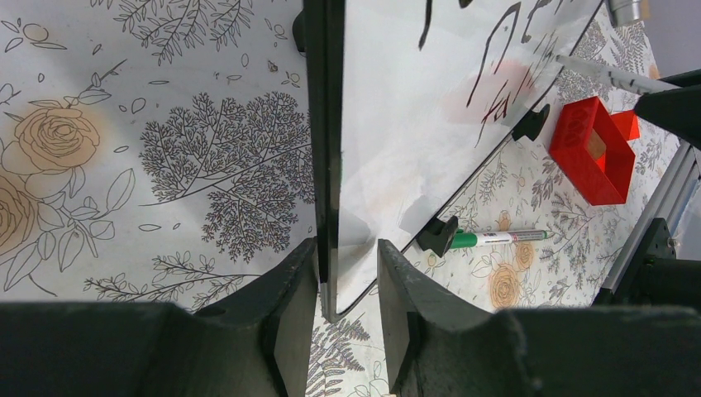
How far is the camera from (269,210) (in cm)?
19.4

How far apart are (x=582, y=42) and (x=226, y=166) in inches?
17.05

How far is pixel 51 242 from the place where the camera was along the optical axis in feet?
0.471

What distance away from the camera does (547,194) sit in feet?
1.127

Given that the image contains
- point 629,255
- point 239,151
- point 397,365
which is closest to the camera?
point 397,365

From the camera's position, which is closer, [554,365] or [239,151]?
[554,365]

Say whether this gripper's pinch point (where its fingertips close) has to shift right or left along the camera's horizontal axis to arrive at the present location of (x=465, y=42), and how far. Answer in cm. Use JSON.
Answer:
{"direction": "right", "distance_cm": 3.5}

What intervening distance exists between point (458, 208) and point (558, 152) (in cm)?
14.7

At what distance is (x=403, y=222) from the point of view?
17.4 cm

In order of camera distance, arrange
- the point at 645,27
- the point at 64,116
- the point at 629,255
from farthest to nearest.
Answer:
the point at 645,27 → the point at 629,255 → the point at 64,116

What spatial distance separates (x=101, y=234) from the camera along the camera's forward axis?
0.153 metres

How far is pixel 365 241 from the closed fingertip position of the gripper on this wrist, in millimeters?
12

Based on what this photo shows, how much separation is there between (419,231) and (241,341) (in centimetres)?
17.9

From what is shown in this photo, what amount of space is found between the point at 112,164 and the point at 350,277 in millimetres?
117

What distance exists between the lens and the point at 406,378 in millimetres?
72

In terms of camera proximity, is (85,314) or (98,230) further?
(98,230)

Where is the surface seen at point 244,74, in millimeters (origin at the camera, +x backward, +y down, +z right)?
(-192, -69, -58)

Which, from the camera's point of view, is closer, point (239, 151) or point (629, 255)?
point (239, 151)

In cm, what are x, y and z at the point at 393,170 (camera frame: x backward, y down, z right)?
(-11.9, -1.1, 1.4)

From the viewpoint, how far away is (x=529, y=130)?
306 mm

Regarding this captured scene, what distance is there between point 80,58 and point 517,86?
0.217m

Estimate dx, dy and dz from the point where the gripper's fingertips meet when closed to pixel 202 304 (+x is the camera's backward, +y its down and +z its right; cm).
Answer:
(-2.3, 3.1, -7.1)

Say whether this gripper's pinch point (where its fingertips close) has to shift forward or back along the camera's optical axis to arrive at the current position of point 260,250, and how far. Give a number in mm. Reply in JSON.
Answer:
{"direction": "forward", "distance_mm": 40}

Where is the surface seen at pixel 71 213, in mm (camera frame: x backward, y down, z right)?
(-148, 5, -118)

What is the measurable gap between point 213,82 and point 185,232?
0.256ft

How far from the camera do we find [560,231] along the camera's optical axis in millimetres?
352

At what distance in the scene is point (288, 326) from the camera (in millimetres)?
74
